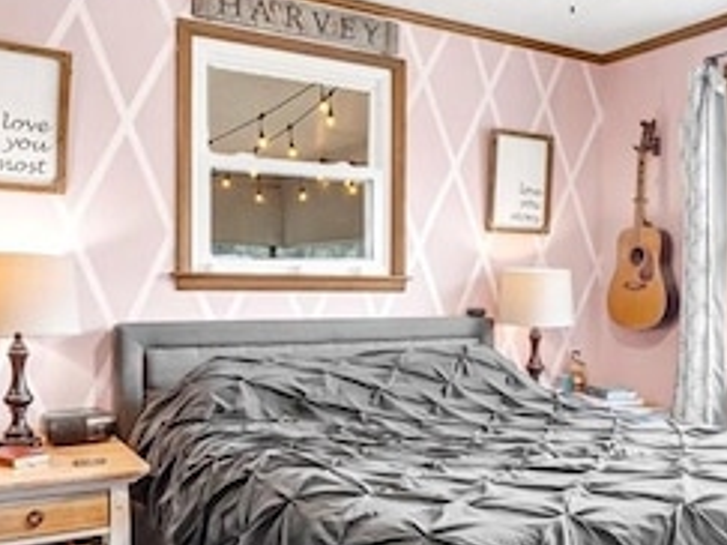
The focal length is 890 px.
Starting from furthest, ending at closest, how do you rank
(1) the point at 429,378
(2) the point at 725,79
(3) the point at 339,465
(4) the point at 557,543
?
(2) the point at 725,79 > (1) the point at 429,378 > (3) the point at 339,465 > (4) the point at 557,543

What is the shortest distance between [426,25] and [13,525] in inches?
109

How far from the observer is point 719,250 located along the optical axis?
13.1ft

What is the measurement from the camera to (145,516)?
10.4ft

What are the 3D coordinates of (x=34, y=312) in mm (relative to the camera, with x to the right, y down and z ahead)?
(-1032, 137, 3043)

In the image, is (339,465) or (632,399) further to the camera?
(632,399)

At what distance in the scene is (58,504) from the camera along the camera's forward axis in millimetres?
2809

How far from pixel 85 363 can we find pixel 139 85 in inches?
43.1

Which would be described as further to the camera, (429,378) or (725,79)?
(725,79)

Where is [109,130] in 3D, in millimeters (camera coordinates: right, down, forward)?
(-940, -535, 3594)

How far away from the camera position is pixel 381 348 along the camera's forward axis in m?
3.87

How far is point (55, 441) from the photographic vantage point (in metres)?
3.24

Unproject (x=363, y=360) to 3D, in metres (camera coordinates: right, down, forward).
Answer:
(0.02, 0.35, 3.52)

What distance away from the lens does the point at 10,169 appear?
134 inches

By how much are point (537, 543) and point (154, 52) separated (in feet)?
8.85

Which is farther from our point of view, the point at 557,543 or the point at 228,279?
the point at 228,279

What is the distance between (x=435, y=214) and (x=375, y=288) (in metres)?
0.48

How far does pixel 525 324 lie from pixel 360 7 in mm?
1630

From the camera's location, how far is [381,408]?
125 inches

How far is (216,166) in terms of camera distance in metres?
3.82

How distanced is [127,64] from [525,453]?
7.22 ft

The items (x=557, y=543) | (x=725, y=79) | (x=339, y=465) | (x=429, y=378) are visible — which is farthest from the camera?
(x=725, y=79)

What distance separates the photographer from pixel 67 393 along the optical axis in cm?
350
